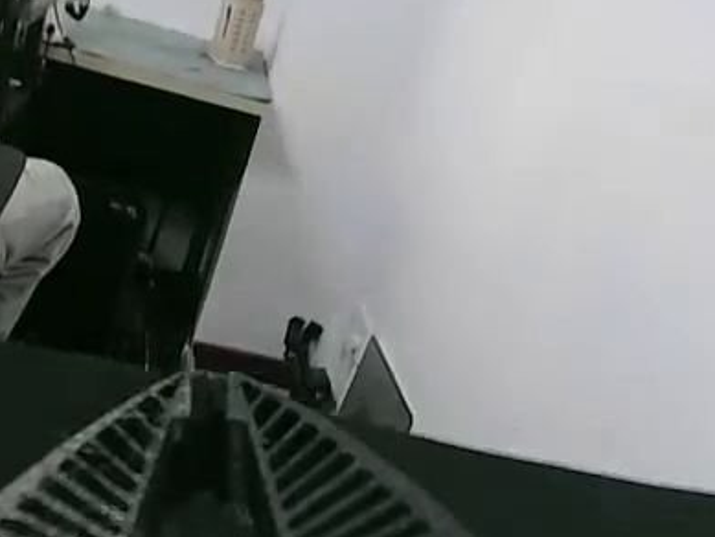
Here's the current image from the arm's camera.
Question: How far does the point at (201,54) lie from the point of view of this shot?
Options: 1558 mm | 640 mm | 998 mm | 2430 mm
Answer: 2430 mm

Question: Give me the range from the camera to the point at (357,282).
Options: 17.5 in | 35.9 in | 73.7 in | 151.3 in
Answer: 73.7 in

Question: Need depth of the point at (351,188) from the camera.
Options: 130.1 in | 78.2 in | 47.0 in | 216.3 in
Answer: 78.2 in

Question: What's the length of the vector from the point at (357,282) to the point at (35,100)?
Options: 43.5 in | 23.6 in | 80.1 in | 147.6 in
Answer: 43.5 in

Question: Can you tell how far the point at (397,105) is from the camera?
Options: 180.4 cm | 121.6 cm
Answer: 180.4 cm

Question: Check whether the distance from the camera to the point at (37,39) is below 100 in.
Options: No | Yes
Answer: Yes

